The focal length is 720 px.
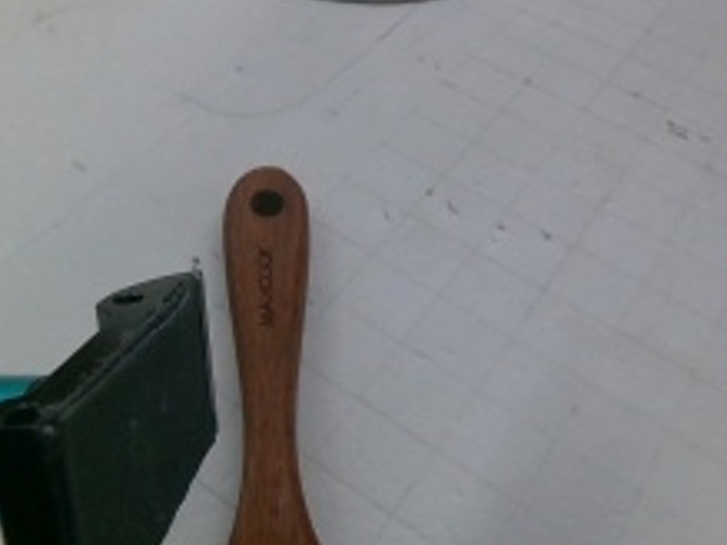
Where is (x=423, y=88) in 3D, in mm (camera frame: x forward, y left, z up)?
(257, -22, 66)

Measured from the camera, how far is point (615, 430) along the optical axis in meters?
0.181

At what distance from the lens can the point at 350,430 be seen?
0.181 m

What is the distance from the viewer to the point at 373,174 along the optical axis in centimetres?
23.2

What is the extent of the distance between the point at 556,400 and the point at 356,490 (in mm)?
57

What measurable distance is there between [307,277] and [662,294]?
0.104 metres

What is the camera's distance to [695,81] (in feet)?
0.867

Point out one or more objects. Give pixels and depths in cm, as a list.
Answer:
- spoon (267,380): 17.4 cm

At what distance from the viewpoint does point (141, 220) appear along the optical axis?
21.9 cm

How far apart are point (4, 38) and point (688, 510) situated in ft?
0.881

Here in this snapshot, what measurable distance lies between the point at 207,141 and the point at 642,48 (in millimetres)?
170

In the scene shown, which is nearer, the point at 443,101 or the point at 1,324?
the point at 1,324

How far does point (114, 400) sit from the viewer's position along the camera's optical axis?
74 millimetres

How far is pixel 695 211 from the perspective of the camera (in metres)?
0.226

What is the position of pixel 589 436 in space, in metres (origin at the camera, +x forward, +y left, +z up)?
(0.180, -0.058, -0.042)

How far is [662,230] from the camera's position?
0.221 m

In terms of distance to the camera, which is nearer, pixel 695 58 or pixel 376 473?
pixel 376 473

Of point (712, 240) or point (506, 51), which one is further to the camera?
point (506, 51)
